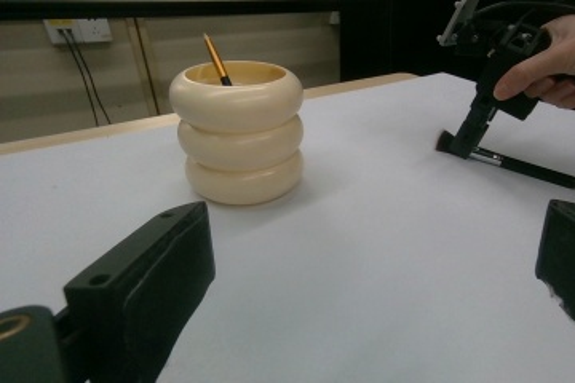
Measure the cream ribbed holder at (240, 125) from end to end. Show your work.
Physical size: about 9.7 cm
Edge pixels: (178, 132), (302, 132)
Size in pixels = 302 - 178 = 124 px
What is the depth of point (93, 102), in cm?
125.7
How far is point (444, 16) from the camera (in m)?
1.290
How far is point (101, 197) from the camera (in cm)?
29.3
